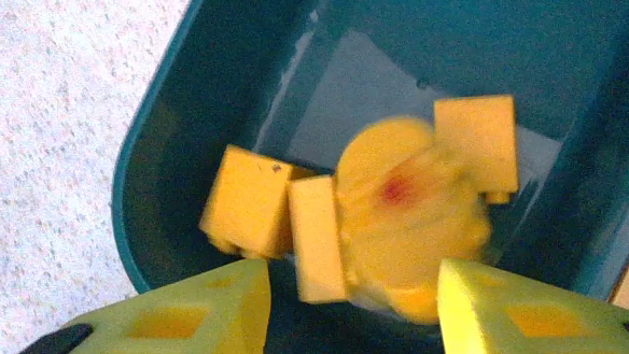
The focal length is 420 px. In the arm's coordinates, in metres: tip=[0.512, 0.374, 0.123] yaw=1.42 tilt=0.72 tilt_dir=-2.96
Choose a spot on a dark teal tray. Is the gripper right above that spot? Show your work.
Dark teal tray: pixel (215, 43)
Where the gripper would land: (397, 254)
Gap right in the image ≈ -0.071 m
Gap up in the image ≈ 0.083 m
Image right, in the arm's axes = (cos(yaw), sin(yaw)) = (cos(1.42), sin(1.42)) = (0.150, 0.989)
Image up, in the arm's axes = (-sin(yaw), cos(yaw)) = (-0.989, 0.150)
Move = gap right * image right + gap up * image up = -0.071 * (0.150, 0.989) + 0.083 * (-0.989, 0.150) = (-0.093, -0.058) m
Goal = tip + move = (0.512, 0.374) + (-0.093, -0.058) = (0.419, 0.316) m
Length of the move = sqrt((-0.093)^2 + (-0.058)^2) = 0.110 m
Lined up (within 0.02 m)? 0.110 >= 0.02, so no
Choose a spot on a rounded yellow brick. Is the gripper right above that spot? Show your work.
Rounded yellow brick: pixel (403, 215)
Where the gripper would land: (397, 254)
Gap right in the image ≈ 0.003 m
Gap up in the image ≈ 0.013 m
Image right, in the arm's axes = (cos(yaw), sin(yaw)) = (cos(1.42), sin(1.42)) = (0.150, 0.989)
Image up, in the arm's axes = (-sin(yaw), cos(yaw)) = (-0.989, 0.150)
Move = gap right * image right + gap up * image up = 0.003 * (0.150, 0.989) + 0.013 * (-0.989, 0.150) = (-0.012, 0.005) m
Goal = tip + move = (0.512, 0.374) + (-0.012, 0.005) = (0.500, 0.379) m
Length of the move = sqrt((-0.012)^2 + 0.005^2) = 0.013 m
Lined up (within 0.02 m)? 0.013 < 0.02, so yes
